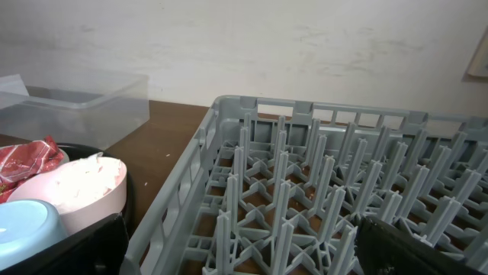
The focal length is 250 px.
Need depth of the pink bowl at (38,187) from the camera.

0.297 m

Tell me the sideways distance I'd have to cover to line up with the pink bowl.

left 0.248 m

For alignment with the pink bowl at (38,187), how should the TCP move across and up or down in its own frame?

left 0.248 m, down 0.108 m

